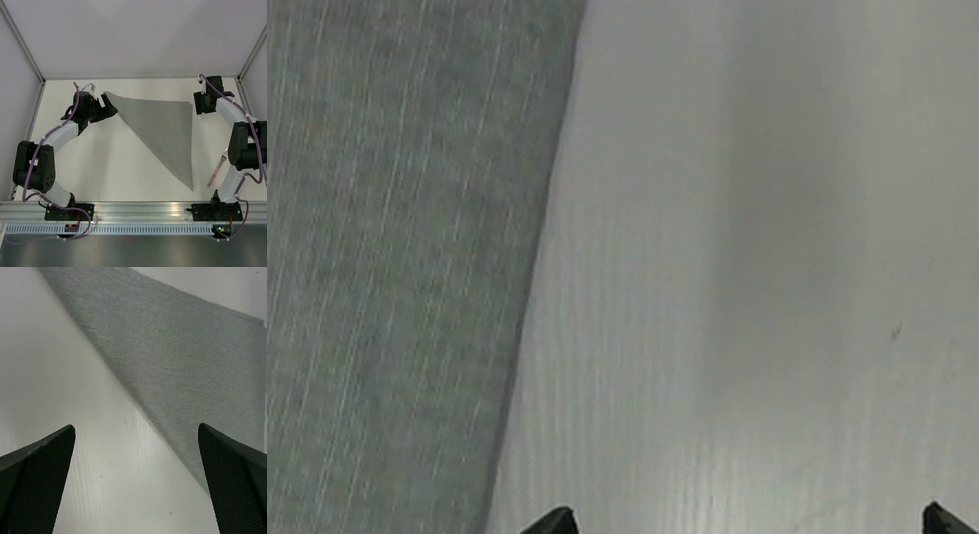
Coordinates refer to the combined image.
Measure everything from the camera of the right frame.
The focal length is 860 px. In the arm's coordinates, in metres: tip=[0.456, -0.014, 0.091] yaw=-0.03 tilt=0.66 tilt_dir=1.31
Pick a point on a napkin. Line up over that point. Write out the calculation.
Napkin: pixel (276, 251)
Where the gripper would land: (694, 402)
Error right in the image: about -0.095 m
Error up in the image: about 0.040 m
Image right, in the arm's axes = (cos(yaw), sin(yaw)) = (cos(-0.03), sin(-0.03)) = (1.000, -0.030)
Image up, in the arm's axes = (-sin(yaw), cos(yaw)) = (0.030, 1.000)
Move = error right * image right + error up * image up = -0.095 * (1.000, -0.030) + 0.040 * (0.030, 1.000) = (-0.094, 0.043) m
Target = tip + move = (0.456, -0.014) + (-0.094, 0.043) = (0.362, 0.029) m
Distance to move = sqrt((-0.094)^2 + 0.043^2) = 0.103 m
Lined up already (within 0.02 m)? 0.103 >= 0.02, so no
